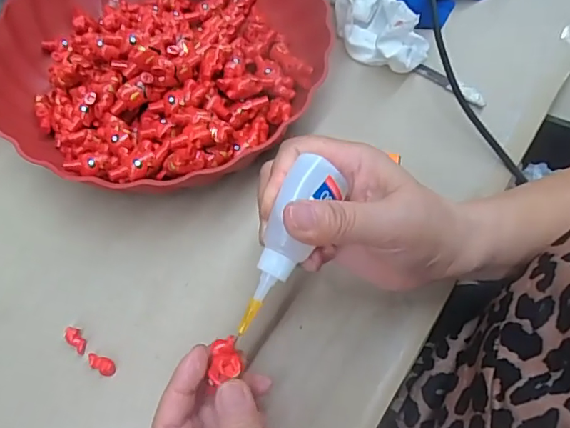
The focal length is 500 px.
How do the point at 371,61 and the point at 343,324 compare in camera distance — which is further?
the point at 371,61

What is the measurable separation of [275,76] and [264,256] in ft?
0.567

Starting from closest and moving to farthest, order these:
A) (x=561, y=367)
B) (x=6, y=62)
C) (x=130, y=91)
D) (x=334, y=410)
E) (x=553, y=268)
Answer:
(x=561, y=367)
(x=553, y=268)
(x=334, y=410)
(x=130, y=91)
(x=6, y=62)

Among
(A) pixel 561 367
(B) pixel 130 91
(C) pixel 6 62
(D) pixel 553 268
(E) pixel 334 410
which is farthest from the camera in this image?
(C) pixel 6 62

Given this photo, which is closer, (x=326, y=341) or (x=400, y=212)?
(x=400, y=212)

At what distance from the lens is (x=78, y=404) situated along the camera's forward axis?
28.4 centimetres

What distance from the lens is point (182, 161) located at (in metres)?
0.296

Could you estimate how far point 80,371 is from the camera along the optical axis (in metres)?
0.292

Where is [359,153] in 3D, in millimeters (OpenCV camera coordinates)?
(37, -31, 256)

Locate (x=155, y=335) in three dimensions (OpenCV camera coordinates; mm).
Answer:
(-80, 75, 305)

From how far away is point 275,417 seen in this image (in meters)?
0.281

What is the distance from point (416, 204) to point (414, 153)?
5.52 inches

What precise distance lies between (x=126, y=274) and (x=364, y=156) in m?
0.170

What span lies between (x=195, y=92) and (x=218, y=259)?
4.35 inches

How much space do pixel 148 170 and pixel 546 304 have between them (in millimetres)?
227

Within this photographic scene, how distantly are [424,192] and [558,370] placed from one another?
0.098 metres

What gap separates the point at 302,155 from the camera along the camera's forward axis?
25.2 cm

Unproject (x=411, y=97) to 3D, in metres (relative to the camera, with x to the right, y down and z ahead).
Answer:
(0.100, -0.091, 0.400)

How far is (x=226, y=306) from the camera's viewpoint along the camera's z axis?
1.026 ft

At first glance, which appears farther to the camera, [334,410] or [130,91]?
[130,91]

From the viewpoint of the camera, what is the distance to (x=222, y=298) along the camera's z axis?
1.033 ft

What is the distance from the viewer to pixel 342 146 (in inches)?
10.11

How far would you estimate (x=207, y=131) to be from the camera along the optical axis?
0.311 meters
